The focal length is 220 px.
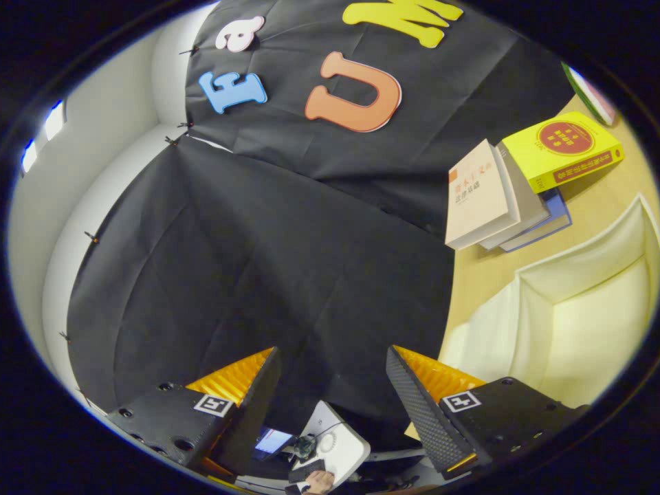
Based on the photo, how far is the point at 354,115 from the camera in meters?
0.64

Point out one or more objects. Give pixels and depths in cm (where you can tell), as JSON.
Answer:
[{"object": "storage box", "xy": [586, 323]}, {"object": "yellow book", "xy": [562, 151]}, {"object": "tan table", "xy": [490, 275], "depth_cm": 41.0}]

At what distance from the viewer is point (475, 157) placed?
44.1 cm

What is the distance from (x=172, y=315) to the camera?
2.167ft

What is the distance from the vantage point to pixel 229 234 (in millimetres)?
853

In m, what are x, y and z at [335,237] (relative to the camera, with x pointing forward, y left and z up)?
(0.888, -0.020, 0.046)

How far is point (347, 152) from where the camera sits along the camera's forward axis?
0.79 meters

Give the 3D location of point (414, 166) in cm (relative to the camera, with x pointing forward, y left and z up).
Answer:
(71.7, -30.4, 34.3)

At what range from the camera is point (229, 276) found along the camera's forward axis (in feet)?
2.61

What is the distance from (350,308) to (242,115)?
1079mm

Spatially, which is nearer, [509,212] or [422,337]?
[509,212]

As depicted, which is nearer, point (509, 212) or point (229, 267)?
point (509, 212)

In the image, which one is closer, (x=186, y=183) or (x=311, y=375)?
(x=311, y=375)

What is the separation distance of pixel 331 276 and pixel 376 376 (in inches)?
20.19

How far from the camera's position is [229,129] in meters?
0.87

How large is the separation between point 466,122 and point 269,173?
32.82 inches

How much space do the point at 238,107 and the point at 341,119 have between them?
1.652 ft

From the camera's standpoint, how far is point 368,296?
2.746ft
